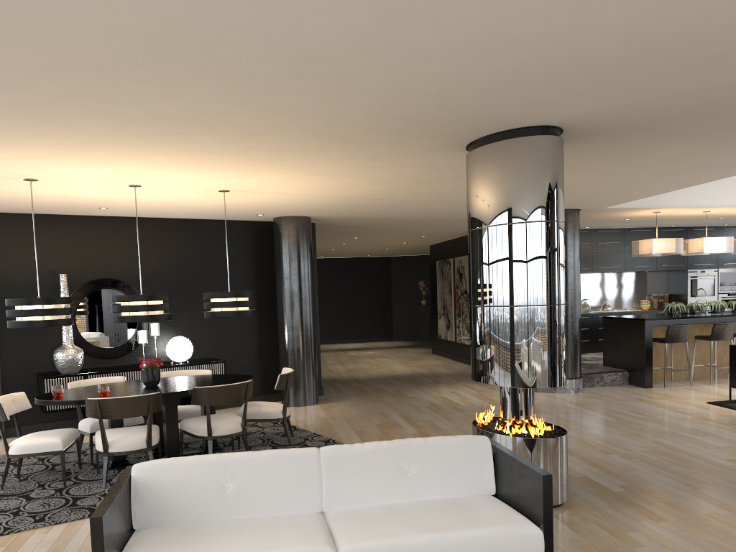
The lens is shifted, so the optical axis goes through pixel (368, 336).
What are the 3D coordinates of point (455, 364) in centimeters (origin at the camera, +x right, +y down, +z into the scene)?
(187, 60, 1359)

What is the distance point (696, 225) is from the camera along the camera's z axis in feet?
42.3

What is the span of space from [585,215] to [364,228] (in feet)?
12.1

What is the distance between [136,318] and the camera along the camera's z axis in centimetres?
598

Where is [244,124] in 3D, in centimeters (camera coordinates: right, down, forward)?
(-80, -138, 412)

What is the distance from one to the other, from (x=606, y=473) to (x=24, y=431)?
673 cm

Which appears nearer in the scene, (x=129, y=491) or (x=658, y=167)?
(x=129, y=491)

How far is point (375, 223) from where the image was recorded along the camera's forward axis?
10.4 meters

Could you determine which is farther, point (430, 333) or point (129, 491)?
point (430, 333)

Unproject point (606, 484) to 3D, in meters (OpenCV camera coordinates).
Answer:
(1.94, 1.20, 5.16)

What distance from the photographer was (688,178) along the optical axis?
6938 millimetres

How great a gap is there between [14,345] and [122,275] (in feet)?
5.09

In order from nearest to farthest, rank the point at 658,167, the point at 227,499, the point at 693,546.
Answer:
the point at 227,499, the point at 693,546, the point at 658,167

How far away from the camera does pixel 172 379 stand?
678 cm

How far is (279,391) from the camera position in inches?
383

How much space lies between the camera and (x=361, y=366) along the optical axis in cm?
1394

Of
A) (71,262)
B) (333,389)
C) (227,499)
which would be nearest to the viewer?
(227,499)

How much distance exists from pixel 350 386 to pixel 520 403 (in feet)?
20.9

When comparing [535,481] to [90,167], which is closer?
[535,481]

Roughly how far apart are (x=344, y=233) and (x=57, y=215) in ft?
17.6

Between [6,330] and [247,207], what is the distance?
329 cm

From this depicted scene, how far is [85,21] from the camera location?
8.27 feet

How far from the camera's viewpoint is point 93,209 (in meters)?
7.67
